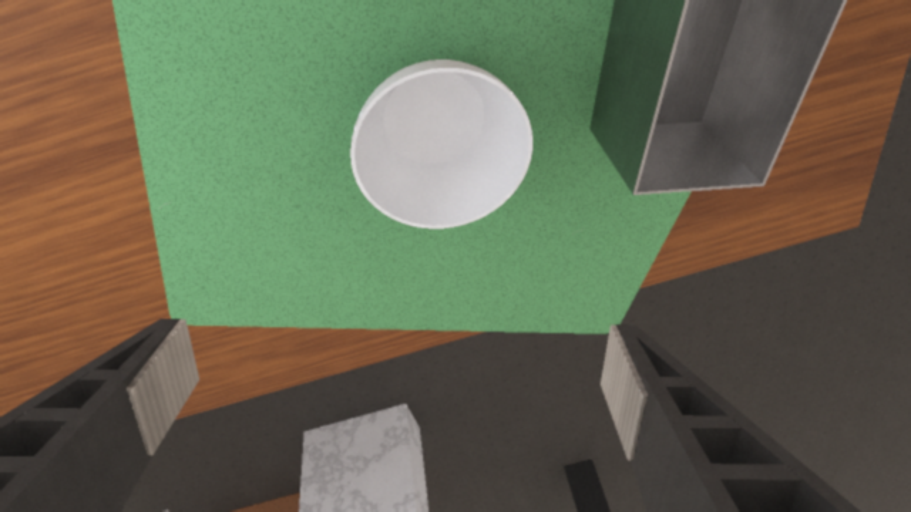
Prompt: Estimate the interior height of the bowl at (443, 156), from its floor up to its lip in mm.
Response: 54 mm

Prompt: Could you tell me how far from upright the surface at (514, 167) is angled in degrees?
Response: 11°

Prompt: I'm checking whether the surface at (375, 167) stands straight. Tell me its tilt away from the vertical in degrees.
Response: 24°

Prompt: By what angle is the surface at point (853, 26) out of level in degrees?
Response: 0°

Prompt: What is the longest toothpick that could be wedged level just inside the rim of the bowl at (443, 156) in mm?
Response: 122 mm

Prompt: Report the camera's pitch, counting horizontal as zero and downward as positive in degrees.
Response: 48°

